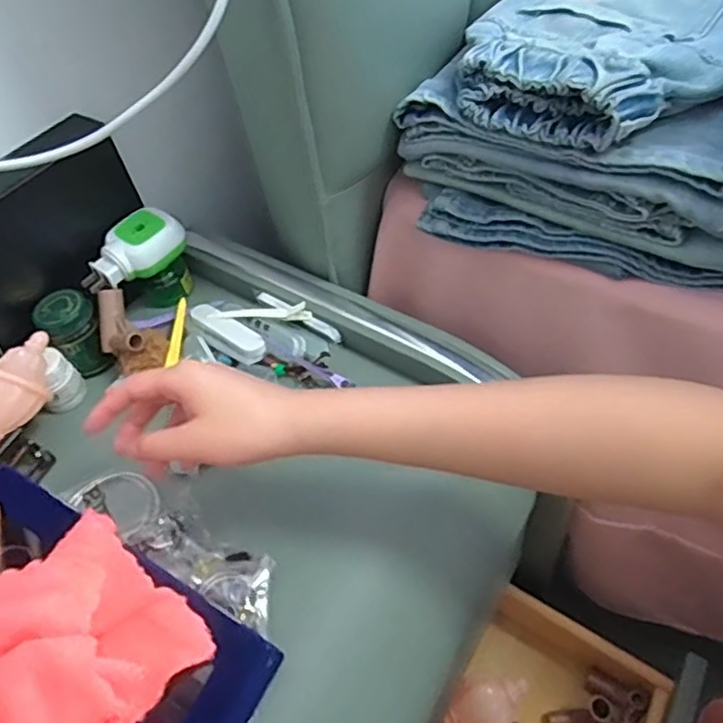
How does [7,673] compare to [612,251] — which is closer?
[7,673]

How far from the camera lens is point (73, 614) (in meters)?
0.353

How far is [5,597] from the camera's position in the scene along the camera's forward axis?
0.353m

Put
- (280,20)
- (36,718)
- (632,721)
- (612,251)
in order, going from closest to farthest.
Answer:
(36,718) → (280,20) → (612,251) → (632,721)

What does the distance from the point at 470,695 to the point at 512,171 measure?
501 millimetres

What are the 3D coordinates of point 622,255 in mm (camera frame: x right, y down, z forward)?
(179, -74, 418)

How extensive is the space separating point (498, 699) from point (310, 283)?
1.407 ft

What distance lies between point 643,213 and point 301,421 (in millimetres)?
248

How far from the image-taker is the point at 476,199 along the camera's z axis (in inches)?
18.05

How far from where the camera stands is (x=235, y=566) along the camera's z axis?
425 millimetres

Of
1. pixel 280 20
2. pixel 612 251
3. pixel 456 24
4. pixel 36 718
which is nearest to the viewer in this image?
pixel 36 718

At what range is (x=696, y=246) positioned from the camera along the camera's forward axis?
1.253ft

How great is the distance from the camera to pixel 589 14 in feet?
1.482

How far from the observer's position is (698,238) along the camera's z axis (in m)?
0.378

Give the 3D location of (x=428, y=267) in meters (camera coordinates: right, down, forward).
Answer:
(0.058, -0.083, 0.530)

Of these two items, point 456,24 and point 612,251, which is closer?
point 612,251

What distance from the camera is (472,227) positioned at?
46.2 cm

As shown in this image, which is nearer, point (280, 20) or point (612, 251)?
point (280, 20)

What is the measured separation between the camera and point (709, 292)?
41.4 cm

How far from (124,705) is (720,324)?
1.324ft

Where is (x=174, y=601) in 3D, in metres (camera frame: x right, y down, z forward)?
(-0.100, 0.125, 0.360)

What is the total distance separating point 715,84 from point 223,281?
0.425 metres

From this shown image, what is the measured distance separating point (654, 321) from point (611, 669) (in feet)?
1.250
